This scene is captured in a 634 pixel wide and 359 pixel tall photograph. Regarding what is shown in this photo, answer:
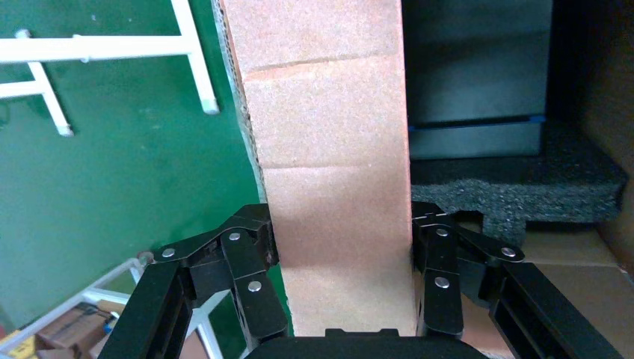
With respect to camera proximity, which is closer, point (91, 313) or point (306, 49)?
point (306, 49)

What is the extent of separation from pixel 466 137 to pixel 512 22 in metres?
0.13

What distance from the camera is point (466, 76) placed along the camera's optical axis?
381mm

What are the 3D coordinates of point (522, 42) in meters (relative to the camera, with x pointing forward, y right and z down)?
(0.349, 0.221, -0.153)

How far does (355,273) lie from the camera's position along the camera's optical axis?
0.443ft

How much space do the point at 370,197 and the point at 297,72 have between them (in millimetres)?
52

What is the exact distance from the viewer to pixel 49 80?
5.805 ft

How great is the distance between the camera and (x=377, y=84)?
108 millimetres

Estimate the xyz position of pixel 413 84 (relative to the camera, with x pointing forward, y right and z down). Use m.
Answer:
(0.408, 0.121, -0.125)

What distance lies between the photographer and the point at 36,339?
133.6 cm

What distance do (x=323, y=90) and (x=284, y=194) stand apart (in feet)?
0.14

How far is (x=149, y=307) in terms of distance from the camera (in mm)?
89

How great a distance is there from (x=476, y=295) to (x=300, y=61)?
105mm

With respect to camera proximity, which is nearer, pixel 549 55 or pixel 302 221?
pixel 302 221

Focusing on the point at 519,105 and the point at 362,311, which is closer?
the point at 362,311

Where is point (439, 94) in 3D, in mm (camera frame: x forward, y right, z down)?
(399, 150, -110)

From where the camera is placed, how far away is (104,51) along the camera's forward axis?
3.031ft

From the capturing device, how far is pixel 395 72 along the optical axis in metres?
0.11

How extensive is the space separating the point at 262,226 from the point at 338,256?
0.03 metres

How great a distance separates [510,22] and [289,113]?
13.71 inches

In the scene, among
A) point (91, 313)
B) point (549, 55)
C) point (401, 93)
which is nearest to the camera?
point (401, 93)

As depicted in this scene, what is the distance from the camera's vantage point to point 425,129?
1.345 ft

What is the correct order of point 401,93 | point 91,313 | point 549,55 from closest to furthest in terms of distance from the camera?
point 401,93
point 549,55
point 91,313
